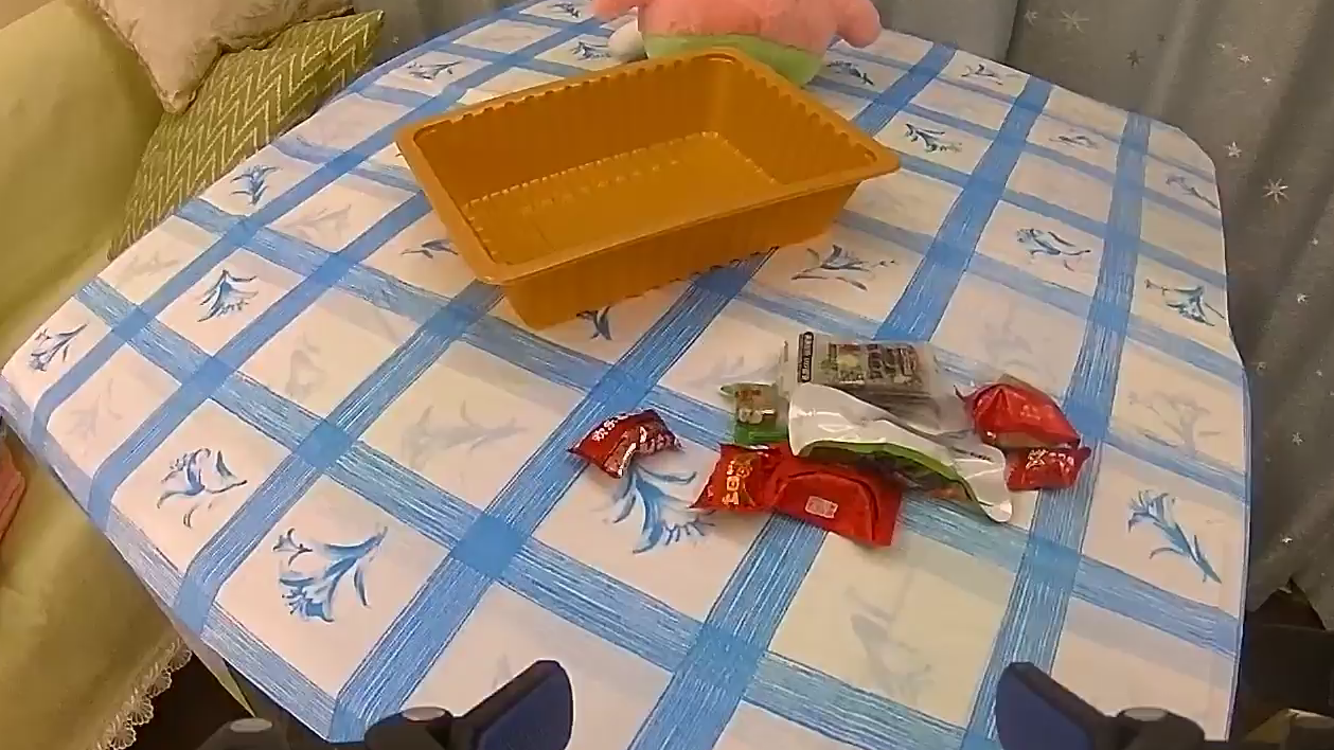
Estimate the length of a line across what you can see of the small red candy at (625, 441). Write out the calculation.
True span ~ 4.0 cm
Opposite edges: (589, 461), (663, 422)
Span in the image = sqrt((663 - 589)**2 + (461 - 422)**2) = 84 px
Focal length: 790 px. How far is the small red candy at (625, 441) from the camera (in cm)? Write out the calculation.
Distance from the camera = focal length * true span / span in the image = 790 * 4.0 / 84 = 37.6 cm
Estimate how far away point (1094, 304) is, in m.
0.503
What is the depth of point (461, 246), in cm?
37.4
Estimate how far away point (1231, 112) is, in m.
0.738
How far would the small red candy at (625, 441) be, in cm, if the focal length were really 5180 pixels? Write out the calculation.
Distance from the camera = focal length * true span / span in the image = 5180 * 4.0 / 84 = 246.7 cm
